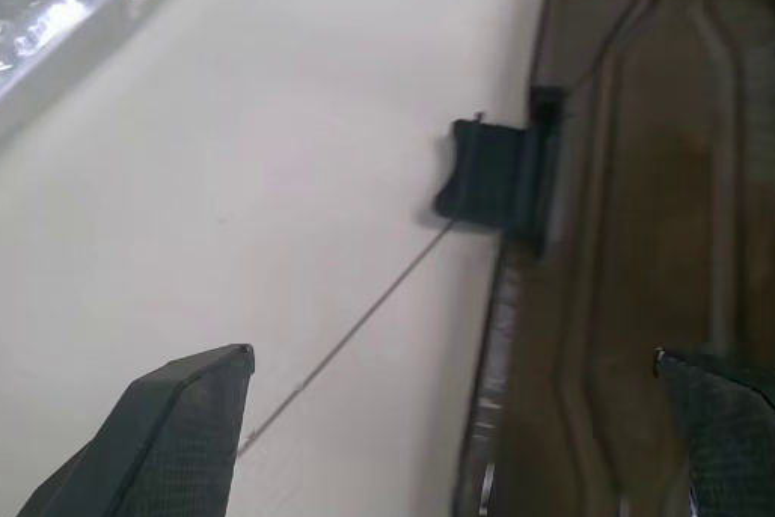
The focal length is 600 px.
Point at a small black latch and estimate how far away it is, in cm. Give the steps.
Position in the image: (498, 189)
Opposite edges: (456, 155), (554, 172)
Size in the image = sqrt((554 - 456)^2 + (172 - 155)^2) = 99 px
Actual size ≈ 2.9 cm
Depth = focal length * actual size / size in the image = 600 * 2.9 / 99 = 17.6 cm
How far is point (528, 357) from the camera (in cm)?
14.4
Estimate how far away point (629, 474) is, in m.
0.13
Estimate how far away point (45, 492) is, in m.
0.06
